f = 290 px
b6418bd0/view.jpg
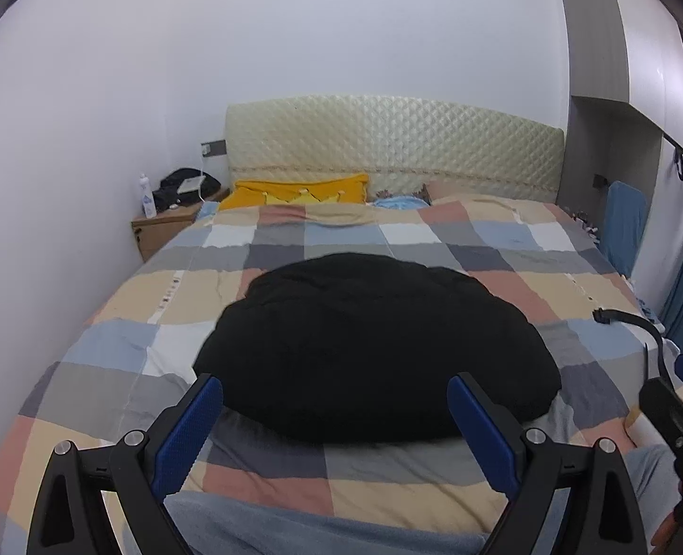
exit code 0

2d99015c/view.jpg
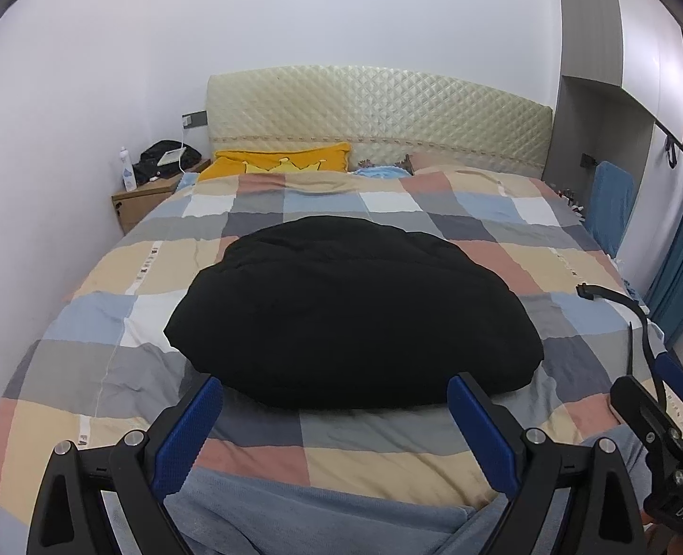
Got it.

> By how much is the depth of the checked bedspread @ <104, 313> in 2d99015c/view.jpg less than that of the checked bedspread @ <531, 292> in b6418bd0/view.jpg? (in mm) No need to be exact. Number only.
207
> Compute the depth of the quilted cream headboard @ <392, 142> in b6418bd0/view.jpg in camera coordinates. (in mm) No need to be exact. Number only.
1241
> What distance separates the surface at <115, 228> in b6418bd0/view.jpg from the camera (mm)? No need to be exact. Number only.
1085
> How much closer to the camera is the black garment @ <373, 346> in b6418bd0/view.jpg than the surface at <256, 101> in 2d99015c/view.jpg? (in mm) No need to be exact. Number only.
811
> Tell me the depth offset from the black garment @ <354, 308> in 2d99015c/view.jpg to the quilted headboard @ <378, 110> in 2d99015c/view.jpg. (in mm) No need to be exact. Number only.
844
